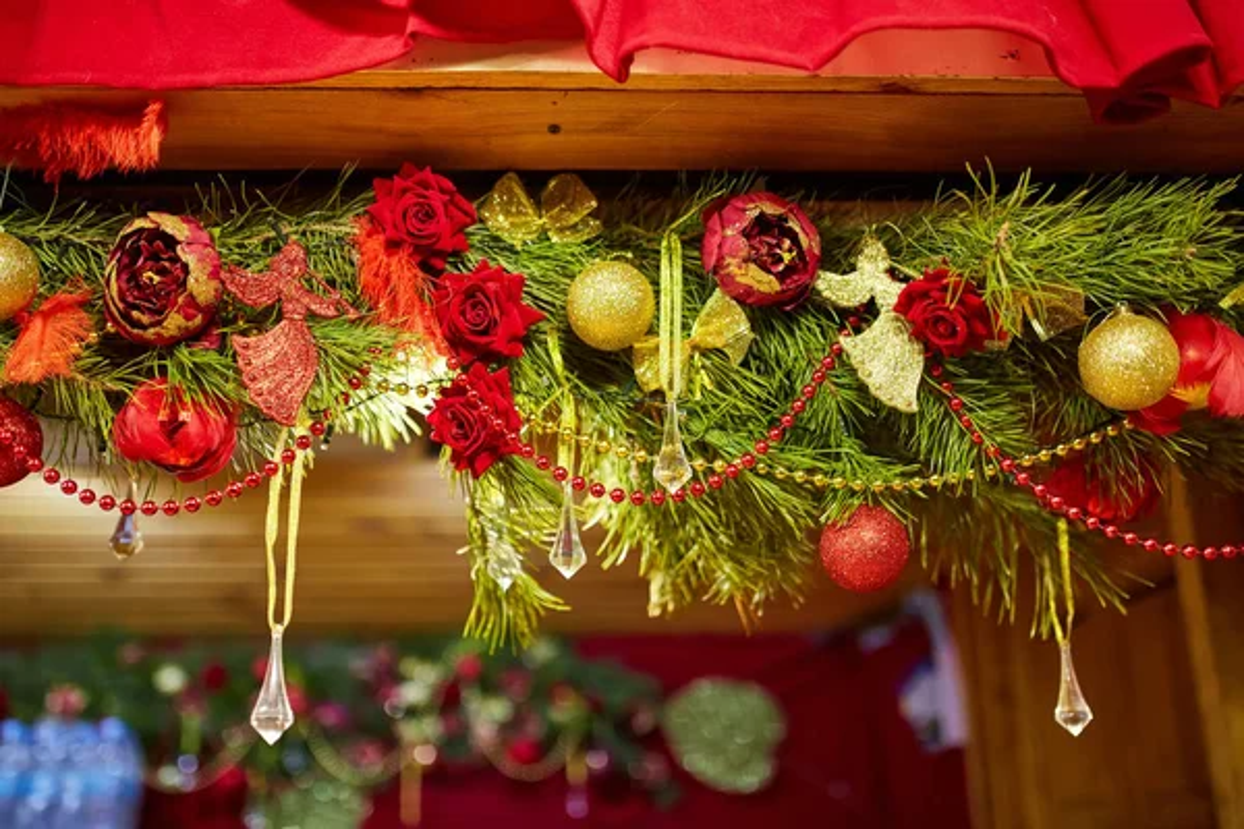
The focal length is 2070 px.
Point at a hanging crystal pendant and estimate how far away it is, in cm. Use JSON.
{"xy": [272, 697], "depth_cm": 125.2}
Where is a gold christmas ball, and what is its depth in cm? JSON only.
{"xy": [1128, 361], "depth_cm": 129.4}
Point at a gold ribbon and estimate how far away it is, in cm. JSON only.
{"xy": [544, 218], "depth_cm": 137.5}
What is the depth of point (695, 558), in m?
1.455
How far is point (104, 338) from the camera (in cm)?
131.4
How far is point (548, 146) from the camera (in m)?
1.365
